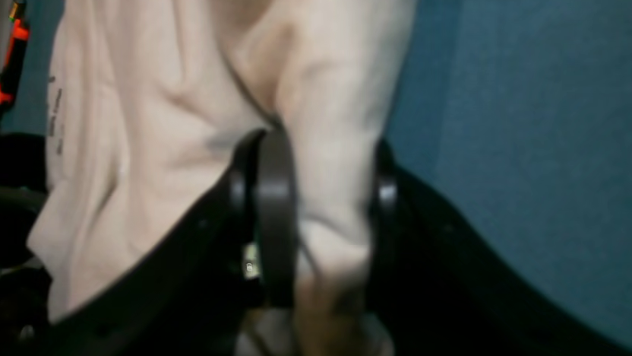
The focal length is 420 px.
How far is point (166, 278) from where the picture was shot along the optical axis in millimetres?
68

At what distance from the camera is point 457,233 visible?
7.8 cm

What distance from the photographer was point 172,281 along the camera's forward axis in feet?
0.222

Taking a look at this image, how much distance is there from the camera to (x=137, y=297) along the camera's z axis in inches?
2.52

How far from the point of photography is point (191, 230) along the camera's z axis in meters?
0.079

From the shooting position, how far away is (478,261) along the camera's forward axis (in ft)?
0.232

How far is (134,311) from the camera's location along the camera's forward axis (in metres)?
0.061
